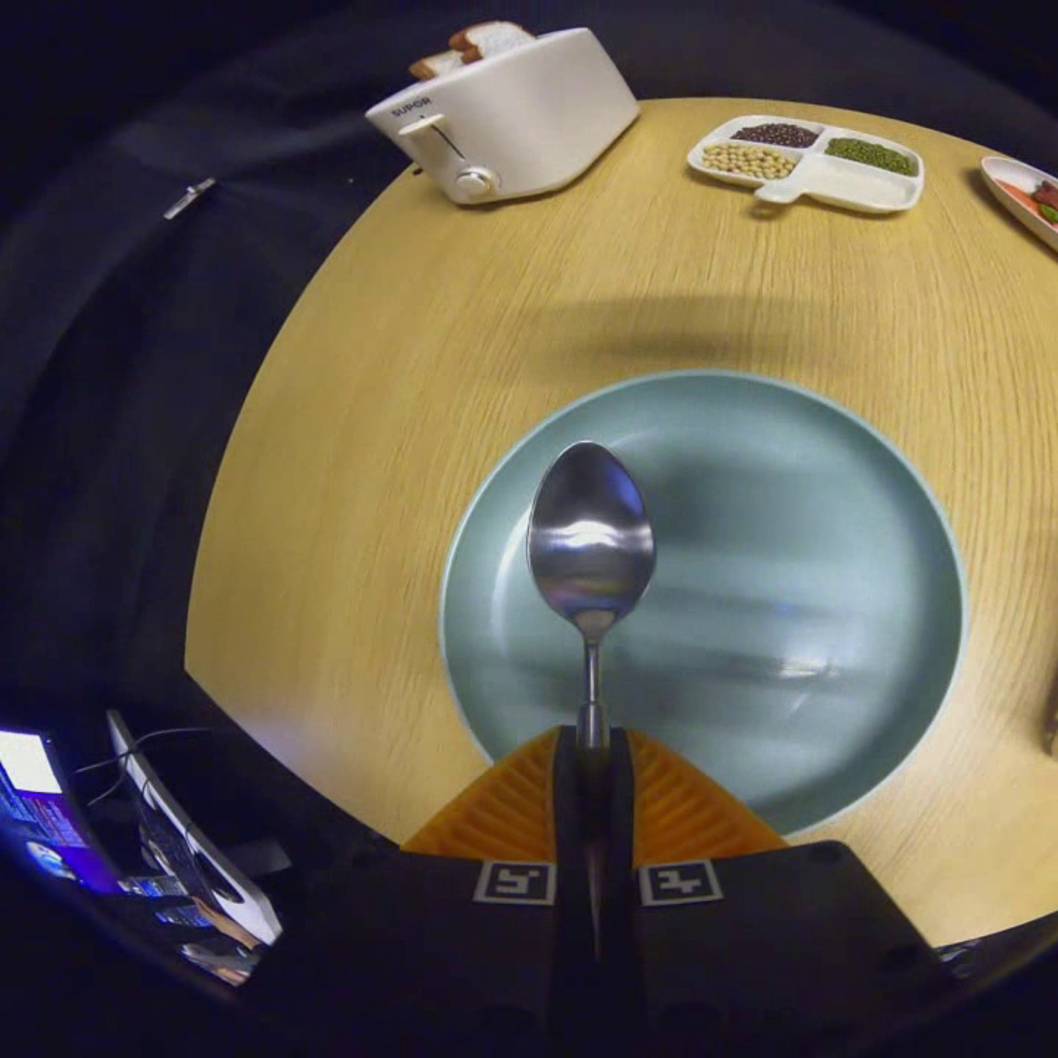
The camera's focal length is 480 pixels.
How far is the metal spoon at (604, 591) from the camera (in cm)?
14.1
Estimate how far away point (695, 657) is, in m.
0.179
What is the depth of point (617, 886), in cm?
6.5
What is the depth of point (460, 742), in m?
0.208
